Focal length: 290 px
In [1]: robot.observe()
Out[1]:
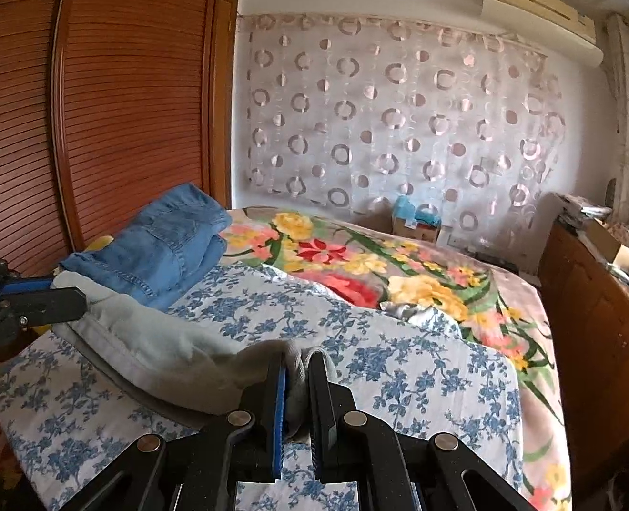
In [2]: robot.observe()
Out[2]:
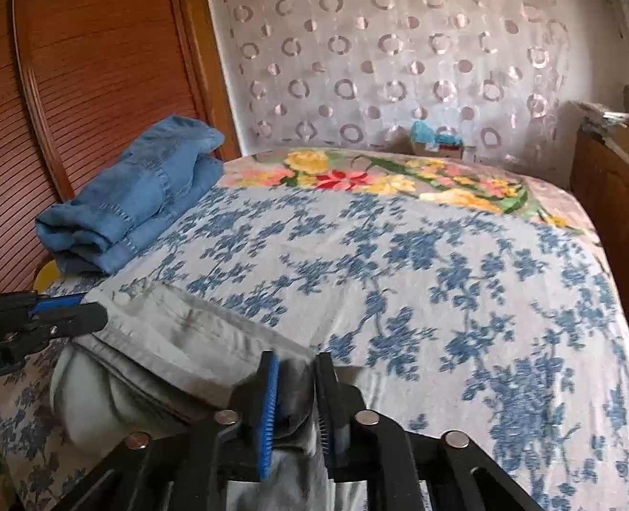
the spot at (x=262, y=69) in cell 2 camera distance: 1.89 meters
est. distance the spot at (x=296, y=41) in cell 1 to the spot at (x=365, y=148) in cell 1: 1.02 meters
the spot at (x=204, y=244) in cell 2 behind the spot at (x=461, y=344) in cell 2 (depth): 0.16 meters
